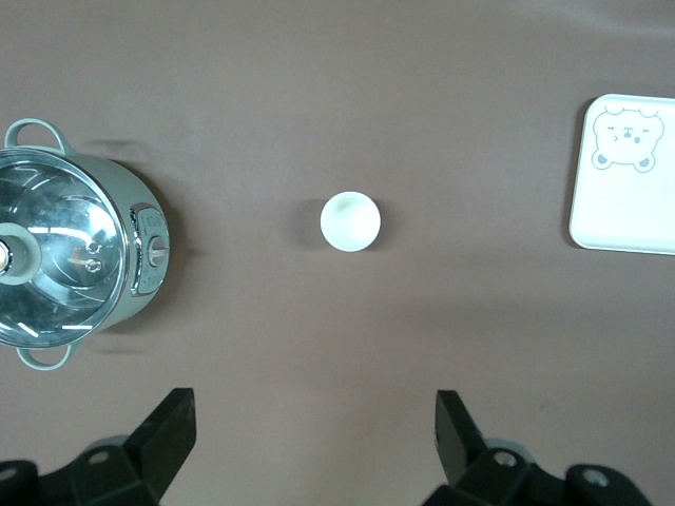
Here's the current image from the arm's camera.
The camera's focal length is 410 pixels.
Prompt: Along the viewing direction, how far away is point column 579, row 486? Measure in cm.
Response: The camera is 9.3 centimetres from point column 579, row 486.

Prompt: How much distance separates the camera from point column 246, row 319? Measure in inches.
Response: Roughly 24.9 inches from the viewpoint.

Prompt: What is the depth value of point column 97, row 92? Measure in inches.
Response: It's 23.3 inches away.

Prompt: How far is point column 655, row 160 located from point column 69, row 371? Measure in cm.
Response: Around 95.0 centimetres.

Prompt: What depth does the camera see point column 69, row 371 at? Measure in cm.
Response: It's about 64.4 centimetres away.

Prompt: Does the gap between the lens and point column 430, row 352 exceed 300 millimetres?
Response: yep

